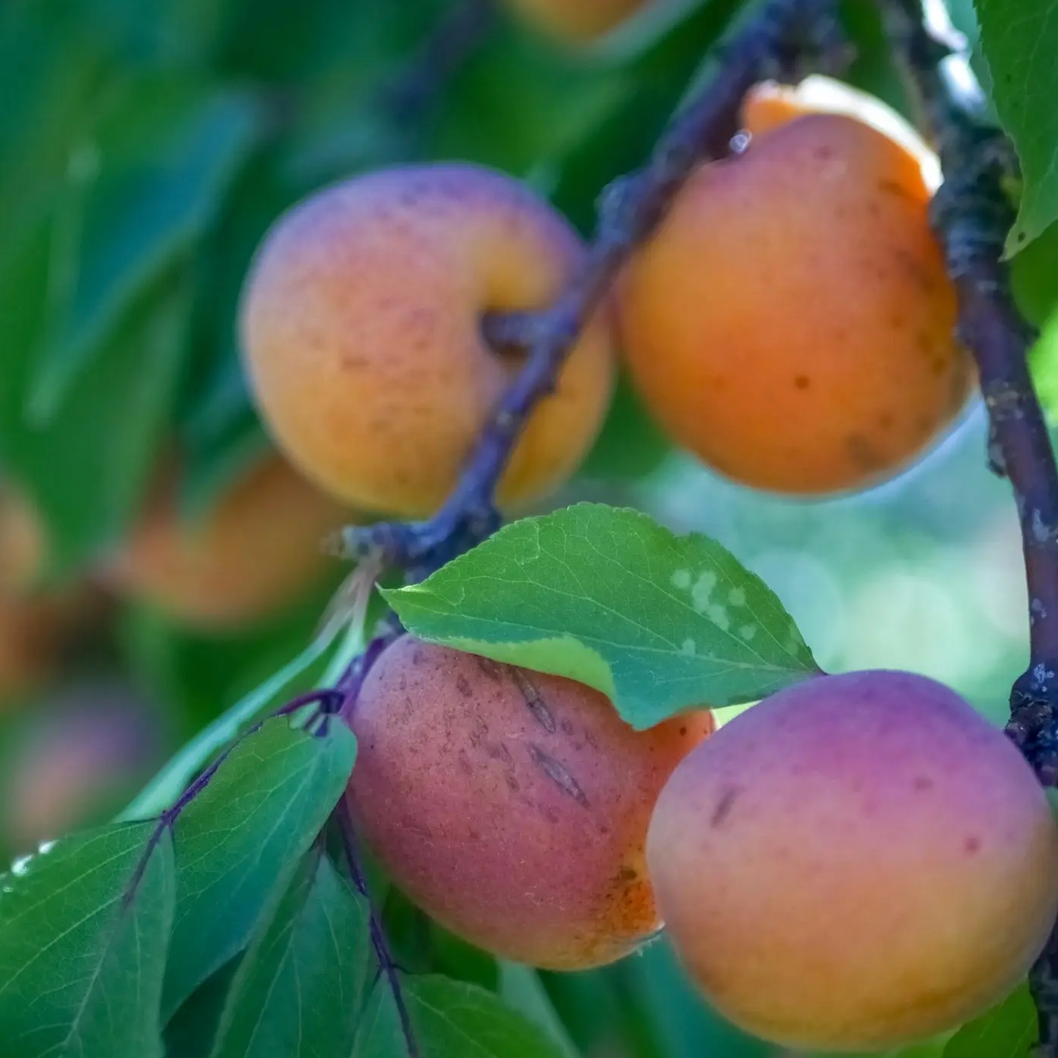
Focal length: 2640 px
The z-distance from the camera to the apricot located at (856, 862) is 28.7 cm.
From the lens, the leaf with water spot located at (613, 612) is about 31.9 cm away.
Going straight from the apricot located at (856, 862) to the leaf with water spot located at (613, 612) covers 4.8 cm.
